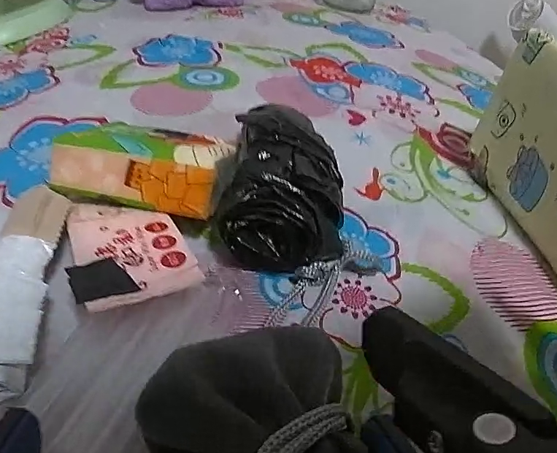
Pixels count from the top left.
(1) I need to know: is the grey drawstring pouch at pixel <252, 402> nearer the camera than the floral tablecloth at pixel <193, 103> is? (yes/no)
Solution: yes
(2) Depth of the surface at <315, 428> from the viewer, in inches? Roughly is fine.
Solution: The surface at <315, 428> sits about 4 inches away.
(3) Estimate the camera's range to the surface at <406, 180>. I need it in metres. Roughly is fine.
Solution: Estimated at 0.25 metres.
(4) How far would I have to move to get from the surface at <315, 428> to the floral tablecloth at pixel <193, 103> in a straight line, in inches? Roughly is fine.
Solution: Best guess: 9 inches.
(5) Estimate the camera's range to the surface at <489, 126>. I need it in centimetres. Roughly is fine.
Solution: I'd say 24 centimetres.
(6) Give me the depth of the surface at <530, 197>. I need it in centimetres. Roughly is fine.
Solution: The depth is 22 centimetres.
